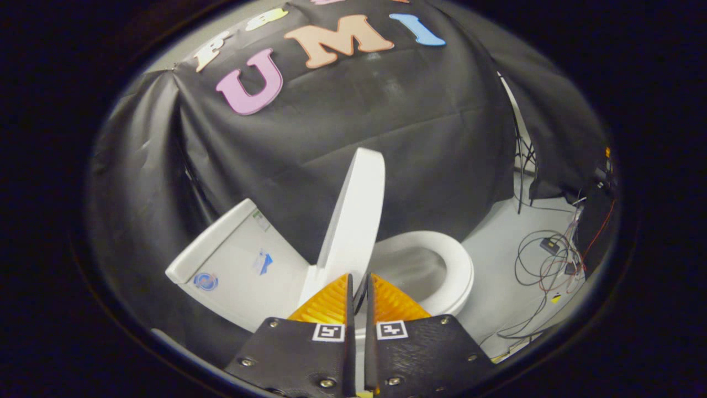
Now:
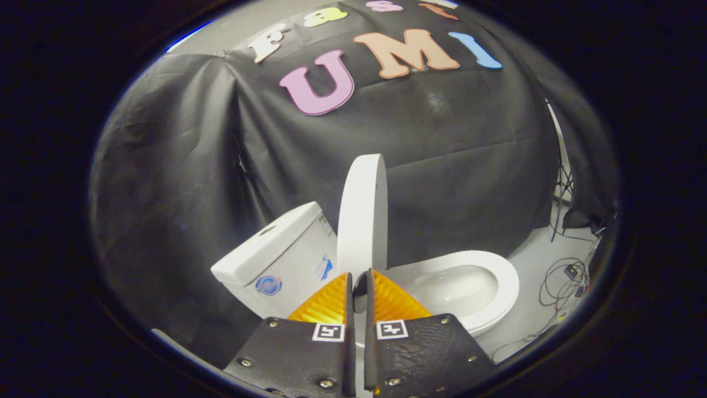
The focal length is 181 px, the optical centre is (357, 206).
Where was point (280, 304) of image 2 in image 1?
[220, 298]
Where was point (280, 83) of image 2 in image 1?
[217, 88]
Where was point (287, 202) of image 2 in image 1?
[231, 203]
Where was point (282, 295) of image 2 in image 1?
[220, 290]
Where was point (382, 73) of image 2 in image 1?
[308, 63]
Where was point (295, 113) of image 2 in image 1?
[230, 114]
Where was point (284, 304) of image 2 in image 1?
[223, 298]
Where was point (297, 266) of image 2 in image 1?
[232, 263]
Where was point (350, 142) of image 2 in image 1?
[283, 135]
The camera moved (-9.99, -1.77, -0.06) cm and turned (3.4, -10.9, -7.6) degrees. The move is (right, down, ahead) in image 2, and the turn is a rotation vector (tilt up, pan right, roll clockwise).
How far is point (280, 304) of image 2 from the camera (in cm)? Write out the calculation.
In image 1: (220, 298)
Lens distortion: too large to triangulate
Depth by eye ≈ 25.7 cm
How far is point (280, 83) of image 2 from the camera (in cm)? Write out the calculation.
In image 1: (217, 88)
Lens distortion: too large to triangulate
Depth by eye ≈ 60.1 cm
